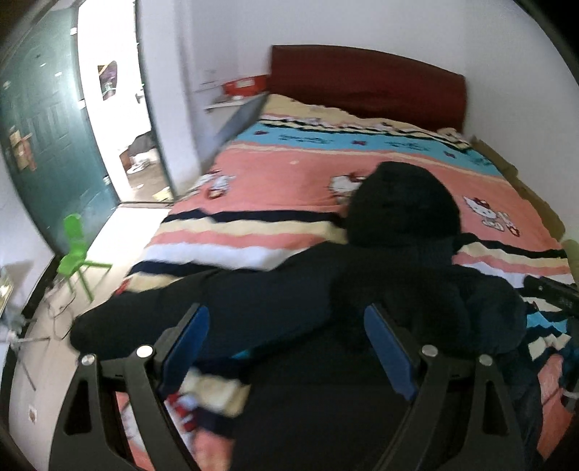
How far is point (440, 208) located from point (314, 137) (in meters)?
0.759

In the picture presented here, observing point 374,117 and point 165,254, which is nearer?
point 165,254

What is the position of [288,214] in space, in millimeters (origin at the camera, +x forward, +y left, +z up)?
(539, 0, 73)

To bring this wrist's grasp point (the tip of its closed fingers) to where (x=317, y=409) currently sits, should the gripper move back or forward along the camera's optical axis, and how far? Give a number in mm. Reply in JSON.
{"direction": "forward", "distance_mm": 83}

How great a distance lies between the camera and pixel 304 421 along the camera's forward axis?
0.663 feet

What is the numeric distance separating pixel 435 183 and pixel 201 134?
48.61 inches

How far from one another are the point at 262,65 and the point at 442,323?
5.969 ft

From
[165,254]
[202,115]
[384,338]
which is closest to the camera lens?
[384,338]

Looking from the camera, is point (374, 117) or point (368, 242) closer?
point (368, 242)

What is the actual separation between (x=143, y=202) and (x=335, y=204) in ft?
5.593

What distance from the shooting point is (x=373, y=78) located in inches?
43.52

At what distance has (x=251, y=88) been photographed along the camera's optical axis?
3.850 feet

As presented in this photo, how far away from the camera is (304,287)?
0.345m

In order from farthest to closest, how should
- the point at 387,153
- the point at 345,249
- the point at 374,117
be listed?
the point at 374,117 → the point at 387,153 → the point at 345,249

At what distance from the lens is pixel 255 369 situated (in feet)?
0.893

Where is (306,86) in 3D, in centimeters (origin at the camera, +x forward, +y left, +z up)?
(123.5, -12.3, 107.1)

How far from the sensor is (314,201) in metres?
0.591

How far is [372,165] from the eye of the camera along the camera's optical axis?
0.789 m

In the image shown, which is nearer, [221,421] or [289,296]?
[221,421]

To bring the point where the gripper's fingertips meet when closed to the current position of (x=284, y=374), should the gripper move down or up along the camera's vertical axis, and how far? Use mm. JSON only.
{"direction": "down", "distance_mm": 136}

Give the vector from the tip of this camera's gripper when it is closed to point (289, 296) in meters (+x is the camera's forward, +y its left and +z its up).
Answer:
(0.199, -0.001, -0.043)

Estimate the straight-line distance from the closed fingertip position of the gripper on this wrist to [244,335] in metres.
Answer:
0.185

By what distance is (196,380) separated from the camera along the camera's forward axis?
27.2cm

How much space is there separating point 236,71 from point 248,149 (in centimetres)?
97.4

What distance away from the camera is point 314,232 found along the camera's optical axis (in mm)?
485

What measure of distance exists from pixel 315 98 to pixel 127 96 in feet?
7.013

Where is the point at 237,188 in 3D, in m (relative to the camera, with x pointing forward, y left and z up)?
(0.660, 0.158, 0.174)
